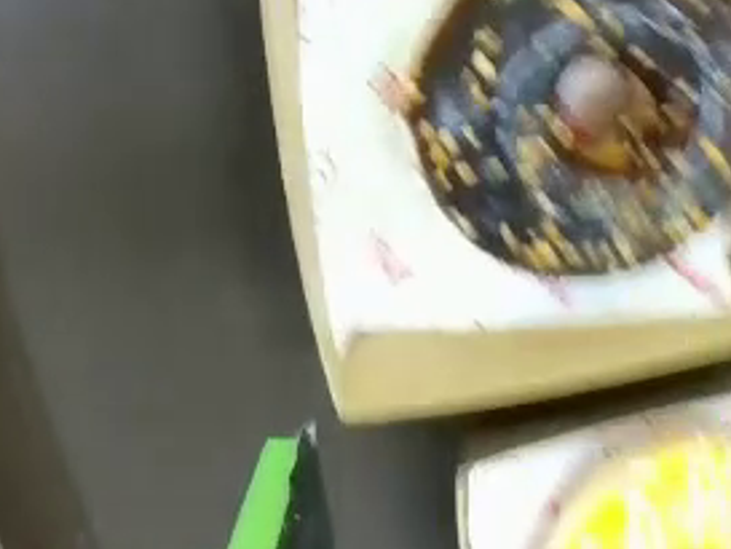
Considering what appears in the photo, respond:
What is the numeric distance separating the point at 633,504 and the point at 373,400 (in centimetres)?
8.8

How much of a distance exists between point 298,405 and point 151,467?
53 millimetres

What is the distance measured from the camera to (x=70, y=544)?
1.009 ft

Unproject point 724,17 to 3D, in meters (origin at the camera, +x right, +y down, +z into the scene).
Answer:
(0.085, -0.061, 0.214)

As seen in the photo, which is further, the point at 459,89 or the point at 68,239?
the point at 68,239

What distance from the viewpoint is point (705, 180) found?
0.753 ft

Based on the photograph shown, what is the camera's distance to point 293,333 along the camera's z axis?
0.280 m

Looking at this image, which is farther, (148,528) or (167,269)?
(148,528)

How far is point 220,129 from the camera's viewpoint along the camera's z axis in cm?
25.4

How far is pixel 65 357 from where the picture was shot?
0.280 meters

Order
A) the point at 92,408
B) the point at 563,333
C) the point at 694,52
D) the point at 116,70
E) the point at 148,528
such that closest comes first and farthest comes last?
1. the point at 694,52
2. the point at 116,70
3. the point at 563,333
4. the point at 92,408
5. the point at 148,528

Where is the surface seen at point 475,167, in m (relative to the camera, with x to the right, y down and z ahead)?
(0.026, -0.025, 0.226)

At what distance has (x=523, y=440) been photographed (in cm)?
27.9

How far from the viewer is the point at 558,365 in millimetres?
262

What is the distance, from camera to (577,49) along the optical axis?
8.47 inches

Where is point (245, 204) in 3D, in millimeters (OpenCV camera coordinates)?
(-33, -18, 263)

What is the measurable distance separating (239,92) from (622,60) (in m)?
0.099

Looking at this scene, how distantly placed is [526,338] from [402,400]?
3.9 cm

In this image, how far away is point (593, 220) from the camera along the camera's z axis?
0.234 meters

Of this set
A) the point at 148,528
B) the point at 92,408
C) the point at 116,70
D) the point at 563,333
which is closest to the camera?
the point at 116,70

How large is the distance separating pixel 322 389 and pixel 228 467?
0.136ft

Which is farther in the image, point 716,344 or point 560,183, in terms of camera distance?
point 716,344
